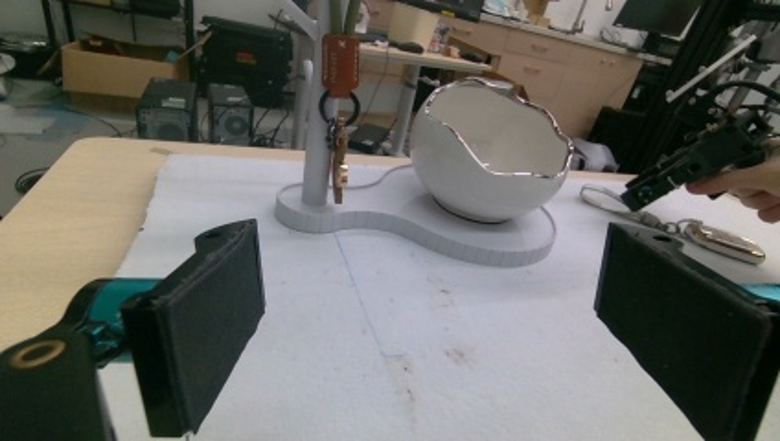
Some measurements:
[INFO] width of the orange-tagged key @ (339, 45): 0.9 inches
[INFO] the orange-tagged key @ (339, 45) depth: 9.6 inches
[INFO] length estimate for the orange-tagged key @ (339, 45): 1.4 inches
